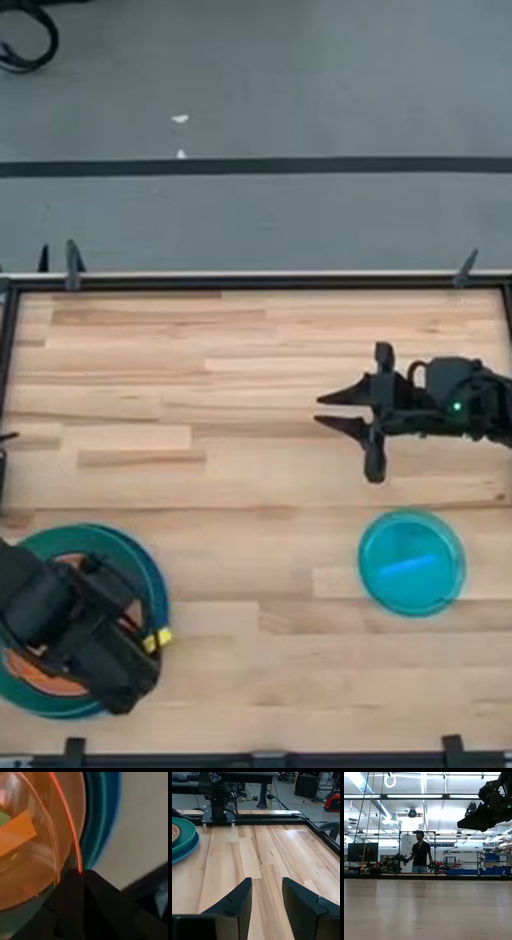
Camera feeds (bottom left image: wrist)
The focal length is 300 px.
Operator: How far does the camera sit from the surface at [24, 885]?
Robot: 15.8 centimetres
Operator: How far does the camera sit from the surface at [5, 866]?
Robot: 15.7 centimetres
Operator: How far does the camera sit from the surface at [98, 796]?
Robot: 21.7 centimetres
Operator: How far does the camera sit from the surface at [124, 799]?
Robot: 26.2 centimetres
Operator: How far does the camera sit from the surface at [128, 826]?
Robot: 27.4 centimetres
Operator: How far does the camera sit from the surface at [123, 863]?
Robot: 29.2 centimetres
